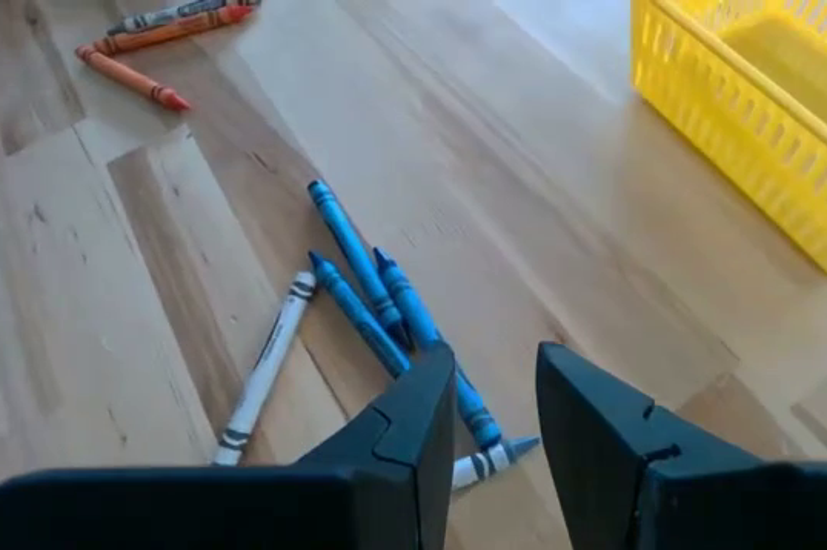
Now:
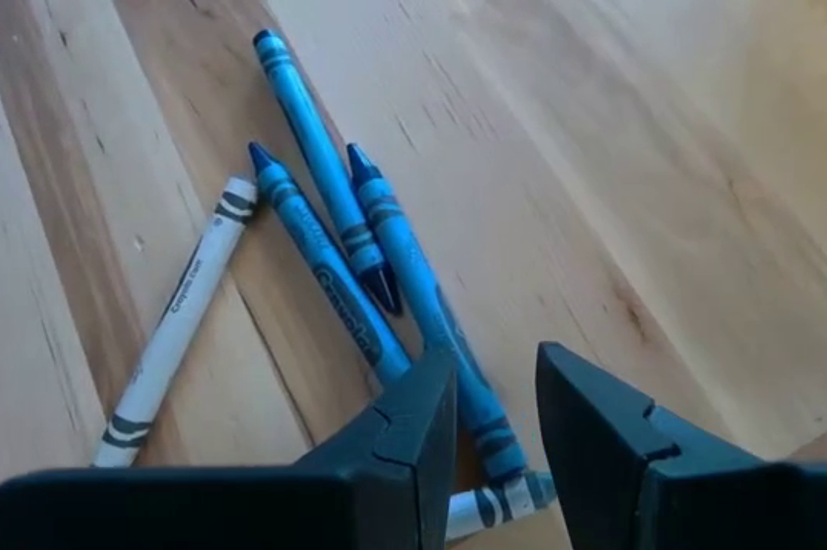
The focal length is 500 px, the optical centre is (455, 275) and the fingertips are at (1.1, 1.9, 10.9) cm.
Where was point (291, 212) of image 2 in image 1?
[339, 291]
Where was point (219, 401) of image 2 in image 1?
[295, 419]
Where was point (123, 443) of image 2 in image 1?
[234, 447]
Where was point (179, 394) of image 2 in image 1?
[266, 415]
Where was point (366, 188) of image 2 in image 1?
[387, 273]
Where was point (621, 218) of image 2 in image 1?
[550, 283]
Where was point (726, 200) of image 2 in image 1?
[613, 267]
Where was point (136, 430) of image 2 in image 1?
[241, 439]
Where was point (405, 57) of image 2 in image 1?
[407, 192]
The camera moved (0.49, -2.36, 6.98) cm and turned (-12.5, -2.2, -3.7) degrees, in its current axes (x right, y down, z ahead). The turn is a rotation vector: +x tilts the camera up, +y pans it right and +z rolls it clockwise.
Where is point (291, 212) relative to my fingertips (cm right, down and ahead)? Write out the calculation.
In image 1: (339, 291)
Lens distortion: small
Without the rotation = (339, 291) rotated by (12.5, 2.2, 3.7) degrees = (360, 174)
Shift in x = 360 - 291 = 69 px
Pixels from centre = 360 - 455 = -95 px
Depth = (focal length · move right - pixels from centre · move ahead) / shift = (500 · 0.49 - (-95) · 6.98) / 69 = (245 - (-663.1)) / 69 = 908.1 / 69 = 13.2 cm
Right of the camera = (x - centre x) · depth / focal length = (291 - 455) · 13.2 / 500 = -4.3 cm
Down from the camera = (y - centre y) · depth / focal length = (212 - 275) · 13.2 / 500 = -1.7 cm
From the fingertips = (right, down, depth) - fingertips = (-4.3, -1.7, 13.2) - (1.1, 1.9, 10.9) = (-5.4, -3.6, 2.3) cm
If I closed now, would that point be between the fingertips? no
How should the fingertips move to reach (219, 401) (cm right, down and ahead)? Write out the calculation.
In image 1: (295, 419)
Lens distortion: small
Without the rotation = (295, 419) rotated by (12.5, 2.2, 3.7) degrees = (316, 296)
Shift in y = 296 - 401 = -105 px
Pixels from centre = 296 - 275 = 21 px
Depth = (focal length · move down - pixels from centre · move ahead) / shift = (500 · (-2.36) - 21 · 6.98) / (-105) = (-1180 - 146.58) / (-105) = -1326.58 / (-105) = 12.6 cm
Right of the camera = (x - centre x) · depth / focal length = (219 - 455) · 12.6 / 500 = -5.9 cm
Down from the camera = (y - centre y) · depth / focal length = (401 - 275) · 12.6 / 500 = 3.2 cm
From the fingertips = (right, down, depth) - fingertips = (-5.9, 3.2, 12.6) - (1.1, 1.9, 10.9) = (-7.0, 1.3, 1.7) cm
If I closed now, would that point be between the fingertips? no
